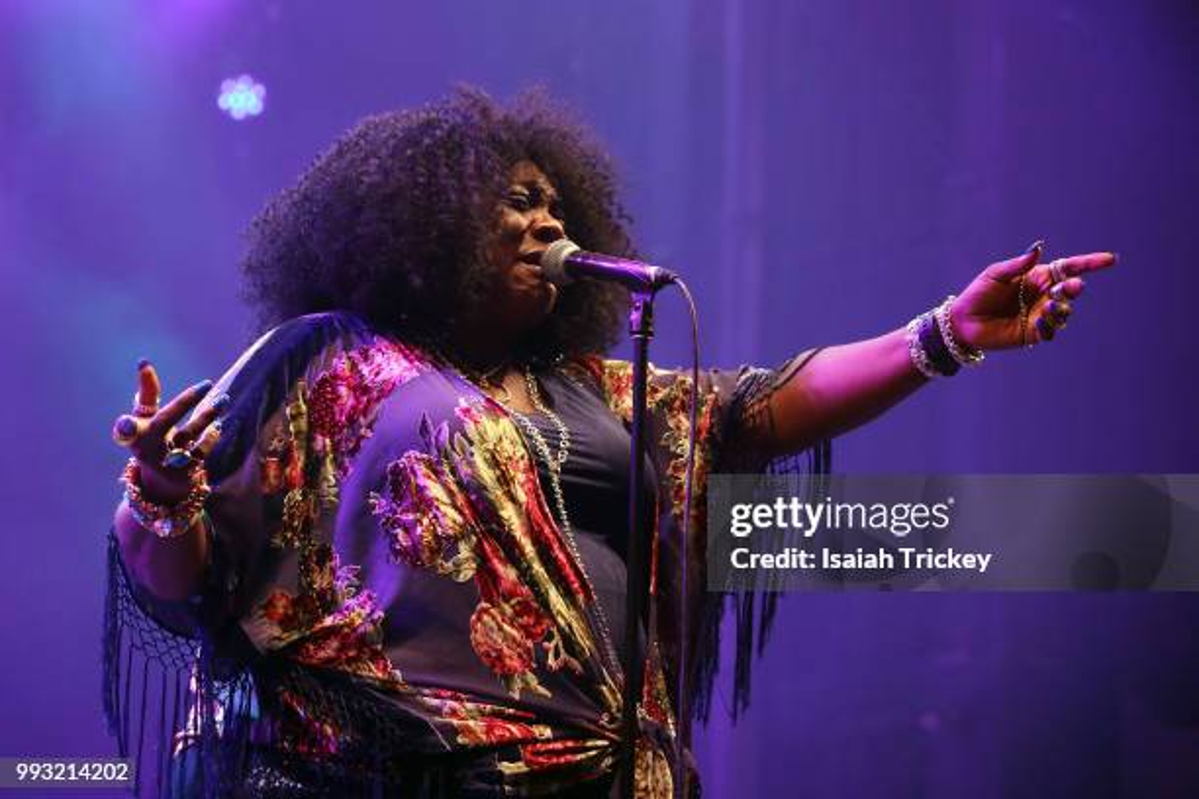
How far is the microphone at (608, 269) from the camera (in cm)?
436.6
